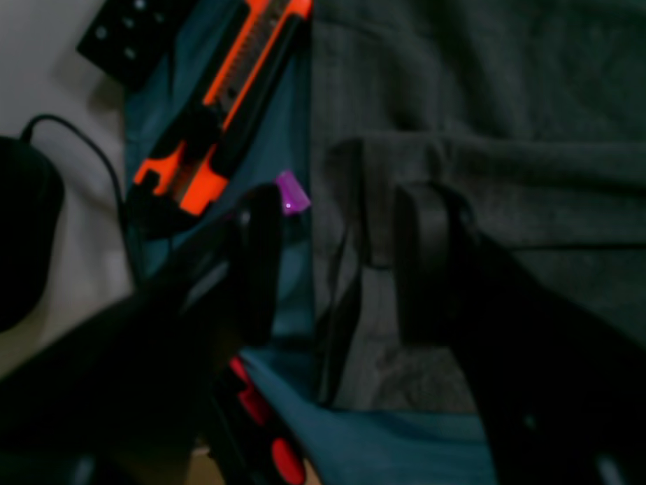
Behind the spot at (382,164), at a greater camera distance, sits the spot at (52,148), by 3.1 cm.
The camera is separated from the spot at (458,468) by 18.9 cm.
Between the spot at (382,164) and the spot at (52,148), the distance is 19.0 cm.
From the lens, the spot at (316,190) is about 20.4 cm away.
